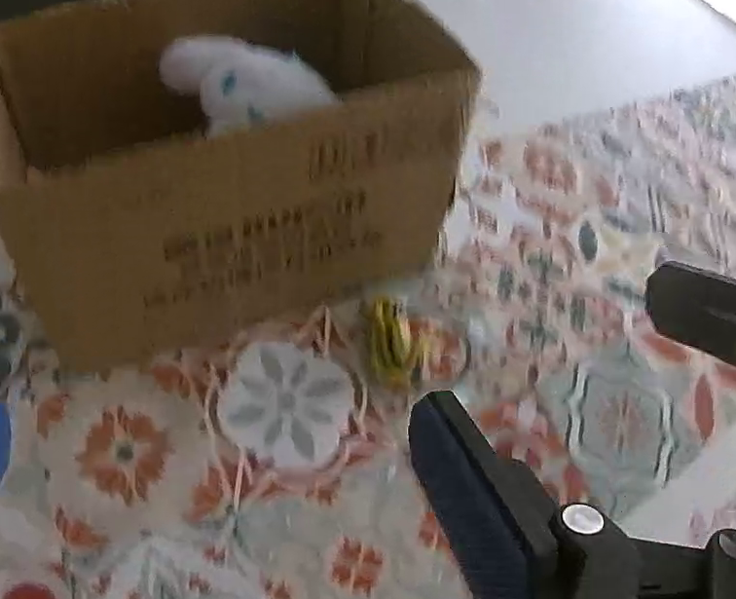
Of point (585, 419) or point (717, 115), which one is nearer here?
point (585, 419)

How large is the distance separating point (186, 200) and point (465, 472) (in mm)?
183

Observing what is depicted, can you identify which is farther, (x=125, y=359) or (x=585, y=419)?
(x=585, y=419)

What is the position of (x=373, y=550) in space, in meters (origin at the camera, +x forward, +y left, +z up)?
(0.288, -0.008, -0.127)

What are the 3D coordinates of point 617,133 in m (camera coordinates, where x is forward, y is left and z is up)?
(0.514, -0.242, 0.144)

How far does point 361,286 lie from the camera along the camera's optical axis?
1.201 feet

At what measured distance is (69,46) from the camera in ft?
0.945

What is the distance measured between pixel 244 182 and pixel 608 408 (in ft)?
0.854

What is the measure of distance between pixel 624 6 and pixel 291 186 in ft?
2.197

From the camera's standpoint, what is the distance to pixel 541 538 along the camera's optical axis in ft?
0.265

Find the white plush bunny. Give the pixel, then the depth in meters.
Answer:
(246, 80), 0.304 meters

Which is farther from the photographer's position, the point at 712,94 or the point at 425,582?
the point at 712,94

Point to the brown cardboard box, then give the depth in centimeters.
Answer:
(246, 211), 26.3 centimeters

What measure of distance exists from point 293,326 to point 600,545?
28.9 cm

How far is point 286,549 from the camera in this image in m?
0.281

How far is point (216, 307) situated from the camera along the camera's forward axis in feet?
1.025

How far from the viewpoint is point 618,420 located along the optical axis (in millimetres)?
349

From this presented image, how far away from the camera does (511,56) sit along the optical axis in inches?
22.15

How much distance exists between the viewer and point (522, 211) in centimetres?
43.7
